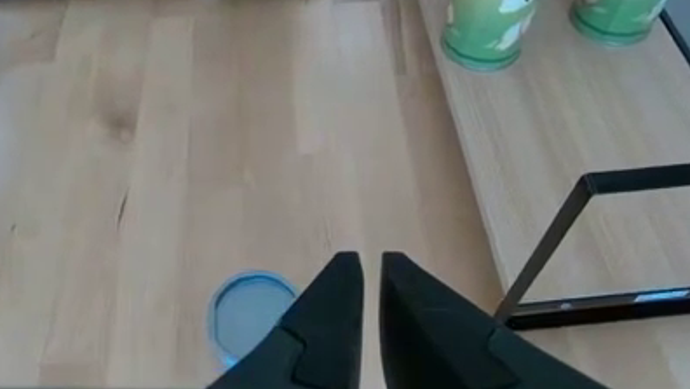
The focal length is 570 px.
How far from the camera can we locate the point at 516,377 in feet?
0.208

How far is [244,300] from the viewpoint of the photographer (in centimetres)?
38.4

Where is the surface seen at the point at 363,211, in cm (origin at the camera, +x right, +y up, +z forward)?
(1.4, -1.4, 45.0)

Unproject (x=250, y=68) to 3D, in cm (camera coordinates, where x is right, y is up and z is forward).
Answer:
(-9.1, 12.0, 53.6)

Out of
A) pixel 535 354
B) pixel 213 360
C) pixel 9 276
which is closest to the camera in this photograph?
pixel 535 354

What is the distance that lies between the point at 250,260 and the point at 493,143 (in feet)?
0.669

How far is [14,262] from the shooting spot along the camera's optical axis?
42.3 cm

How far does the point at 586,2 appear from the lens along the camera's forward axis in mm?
480

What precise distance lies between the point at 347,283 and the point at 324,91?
0.444 meters

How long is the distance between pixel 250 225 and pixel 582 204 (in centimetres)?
25.9

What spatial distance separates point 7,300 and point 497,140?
0.387m

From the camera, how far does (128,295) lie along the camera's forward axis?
0.410 m

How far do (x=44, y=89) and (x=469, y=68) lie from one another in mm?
395

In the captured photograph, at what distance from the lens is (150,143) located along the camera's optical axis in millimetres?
487

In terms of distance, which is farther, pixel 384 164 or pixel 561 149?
pixel 384 164

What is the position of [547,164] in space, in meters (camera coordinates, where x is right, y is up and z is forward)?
(0.147, 0.022, 0.420)

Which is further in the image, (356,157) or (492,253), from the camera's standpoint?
(356,157)

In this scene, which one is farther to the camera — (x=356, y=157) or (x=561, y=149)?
(x=356, y=157)

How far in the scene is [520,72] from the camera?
18.50 inches

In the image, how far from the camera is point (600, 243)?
0.385m

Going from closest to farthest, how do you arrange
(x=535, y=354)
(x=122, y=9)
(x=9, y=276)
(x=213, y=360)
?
(x=535, y=354) → (x=213, y=360) → (x=9, y=276) → (x=122, y=9)

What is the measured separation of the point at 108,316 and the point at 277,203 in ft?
0.503

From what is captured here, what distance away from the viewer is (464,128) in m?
0.439
